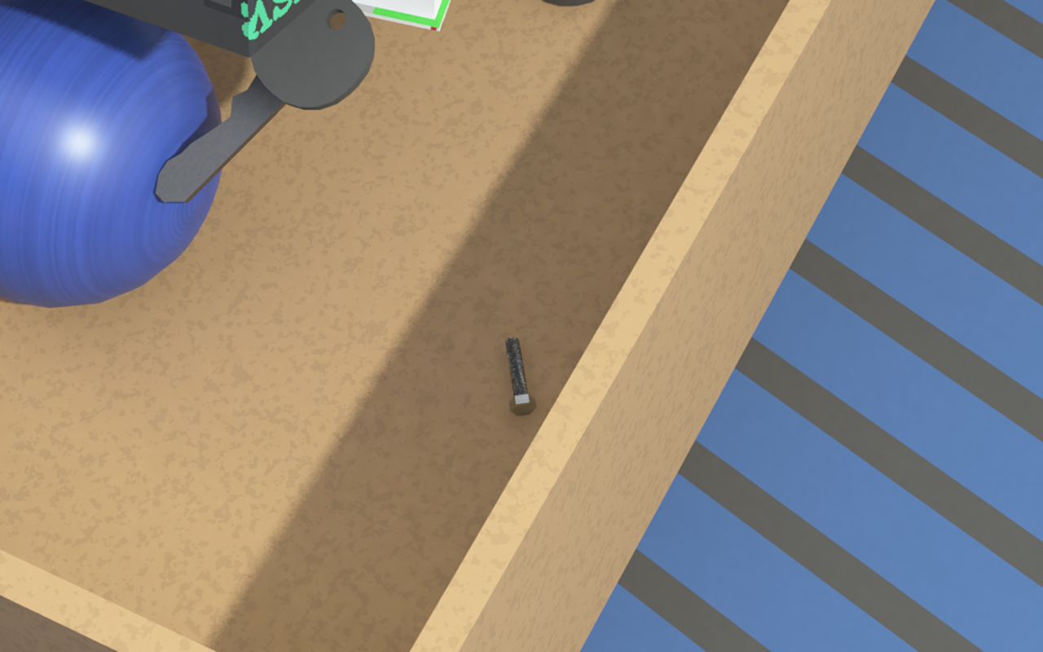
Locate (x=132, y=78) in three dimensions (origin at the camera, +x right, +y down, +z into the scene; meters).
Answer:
(-0.075, -0.047, 0.481)

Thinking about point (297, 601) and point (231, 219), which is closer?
point (297, 601)

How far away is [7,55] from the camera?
47.7 centimetres

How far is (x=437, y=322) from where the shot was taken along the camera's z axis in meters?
0.518

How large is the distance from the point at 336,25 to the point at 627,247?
89 mm

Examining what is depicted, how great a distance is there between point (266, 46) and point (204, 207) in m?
0.040

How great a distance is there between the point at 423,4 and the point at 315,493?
0.327 feet

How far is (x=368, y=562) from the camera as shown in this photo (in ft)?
1.606

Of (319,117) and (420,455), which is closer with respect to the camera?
(420,455)

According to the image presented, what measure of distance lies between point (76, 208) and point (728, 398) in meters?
0.136

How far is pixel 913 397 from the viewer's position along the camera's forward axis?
507 millimetres

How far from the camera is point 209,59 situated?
1.832ft

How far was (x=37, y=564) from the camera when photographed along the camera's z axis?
0.493 metres

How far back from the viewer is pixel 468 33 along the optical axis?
0.559 metres

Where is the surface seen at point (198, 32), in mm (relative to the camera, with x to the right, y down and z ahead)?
(-55, -50, 427)

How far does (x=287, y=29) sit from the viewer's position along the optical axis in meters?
0.481

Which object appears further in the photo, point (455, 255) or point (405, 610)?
point (455, 255)

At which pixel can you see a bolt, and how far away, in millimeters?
[518,380], 506 millimeters
